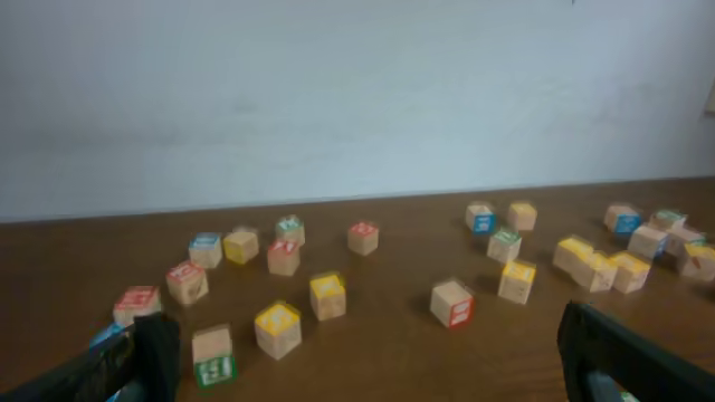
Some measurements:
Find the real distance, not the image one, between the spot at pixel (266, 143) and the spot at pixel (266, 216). 11.8cm
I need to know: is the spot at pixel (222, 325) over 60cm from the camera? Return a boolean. false
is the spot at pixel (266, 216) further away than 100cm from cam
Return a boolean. false
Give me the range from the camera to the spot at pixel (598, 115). 67.5cm
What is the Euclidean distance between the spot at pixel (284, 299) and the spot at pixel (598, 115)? 65.7cm
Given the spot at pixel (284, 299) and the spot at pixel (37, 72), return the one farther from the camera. the spot at pixel (37, 72)
